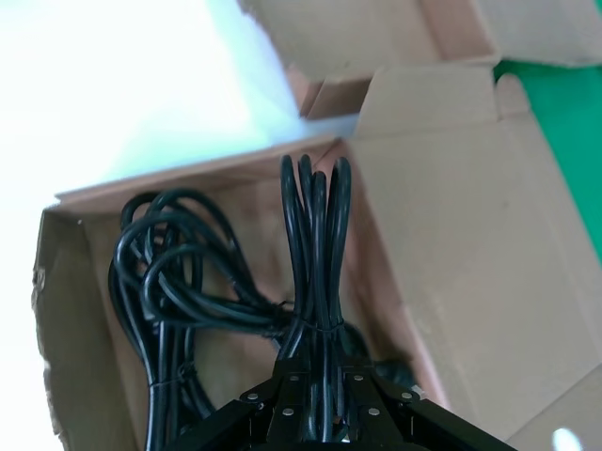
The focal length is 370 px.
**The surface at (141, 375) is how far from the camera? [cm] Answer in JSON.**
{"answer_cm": 24.2}

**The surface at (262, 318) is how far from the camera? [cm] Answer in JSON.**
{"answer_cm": 22.0}

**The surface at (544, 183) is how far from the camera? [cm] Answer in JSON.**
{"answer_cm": 33.5}

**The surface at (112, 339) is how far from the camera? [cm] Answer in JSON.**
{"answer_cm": 24.3}

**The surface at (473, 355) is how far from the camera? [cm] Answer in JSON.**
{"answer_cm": 25.8}

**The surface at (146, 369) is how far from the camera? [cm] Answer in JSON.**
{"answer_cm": 22.6}

